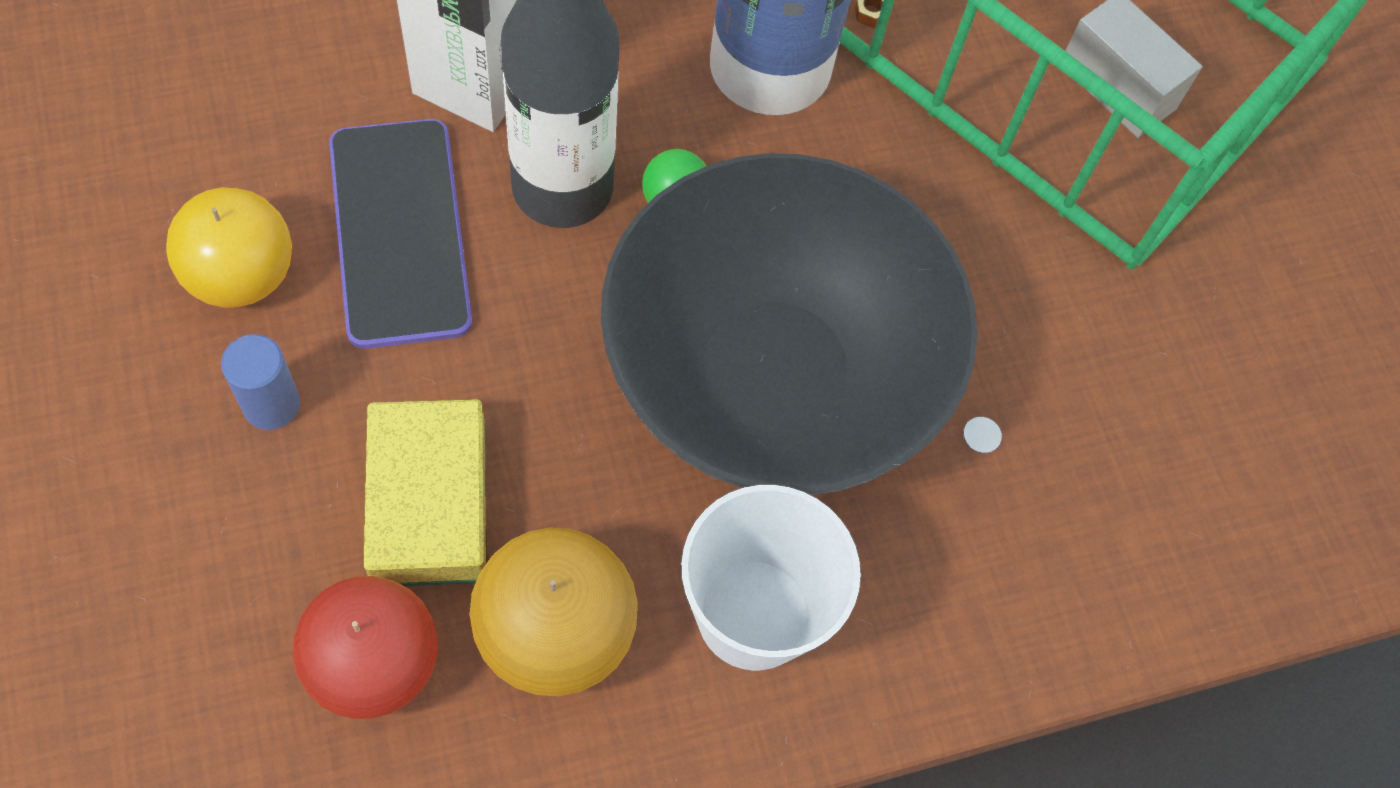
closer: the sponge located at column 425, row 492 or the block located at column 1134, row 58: the sponge
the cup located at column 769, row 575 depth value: 81.0 centimeters
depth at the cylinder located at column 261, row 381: 77.7 centimeters
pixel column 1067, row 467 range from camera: 85.3 centimeters
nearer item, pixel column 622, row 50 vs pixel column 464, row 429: pixel column 464, row 429
